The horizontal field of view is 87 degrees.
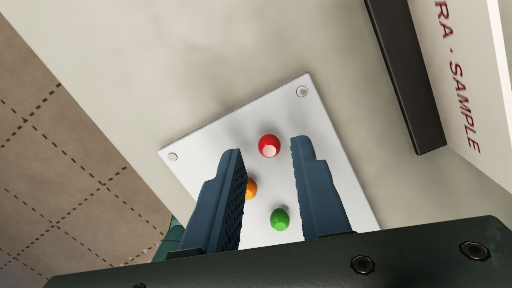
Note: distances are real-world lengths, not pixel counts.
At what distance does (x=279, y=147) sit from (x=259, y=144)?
0.47 inches

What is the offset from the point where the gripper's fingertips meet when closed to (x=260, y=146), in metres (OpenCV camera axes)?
(-0.004, -0.006, 0.007)

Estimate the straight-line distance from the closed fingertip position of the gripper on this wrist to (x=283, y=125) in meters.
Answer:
0.026

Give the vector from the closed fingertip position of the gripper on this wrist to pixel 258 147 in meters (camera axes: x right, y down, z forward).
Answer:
(-0.005, -0.006, 0.009)

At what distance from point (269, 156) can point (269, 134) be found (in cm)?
1.3

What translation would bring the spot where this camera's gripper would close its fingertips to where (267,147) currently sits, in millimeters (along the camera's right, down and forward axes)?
(0, -6, 5)

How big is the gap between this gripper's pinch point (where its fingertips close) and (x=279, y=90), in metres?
0.040

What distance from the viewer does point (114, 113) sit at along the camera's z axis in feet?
0.579

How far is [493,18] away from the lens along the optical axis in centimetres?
9.0

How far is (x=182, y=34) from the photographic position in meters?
0.153

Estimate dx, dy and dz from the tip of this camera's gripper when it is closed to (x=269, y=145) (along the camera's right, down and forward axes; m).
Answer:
(0.001, -0.007, 0.004)

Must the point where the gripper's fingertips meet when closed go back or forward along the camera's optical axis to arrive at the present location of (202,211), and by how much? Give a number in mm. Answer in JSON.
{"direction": "back", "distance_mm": 48}

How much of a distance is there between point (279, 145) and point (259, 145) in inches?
0.47

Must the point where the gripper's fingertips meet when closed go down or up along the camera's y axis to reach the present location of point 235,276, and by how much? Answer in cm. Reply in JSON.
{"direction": "down", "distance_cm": 2.1}

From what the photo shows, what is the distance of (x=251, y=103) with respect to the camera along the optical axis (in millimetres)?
161

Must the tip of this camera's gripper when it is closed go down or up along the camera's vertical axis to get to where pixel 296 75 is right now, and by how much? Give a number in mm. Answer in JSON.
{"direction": "up", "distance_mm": 49}

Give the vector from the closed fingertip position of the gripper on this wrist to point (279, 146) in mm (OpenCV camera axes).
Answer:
(7, -6, 7)

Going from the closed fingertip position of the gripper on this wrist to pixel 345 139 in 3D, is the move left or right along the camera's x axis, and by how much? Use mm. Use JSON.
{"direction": "right", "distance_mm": 52}

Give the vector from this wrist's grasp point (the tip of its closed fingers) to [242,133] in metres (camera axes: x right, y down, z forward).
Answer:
(-0.015, -0.014, 0.018)

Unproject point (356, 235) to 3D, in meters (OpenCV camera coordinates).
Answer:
(0.023, 0.021, 0.061)
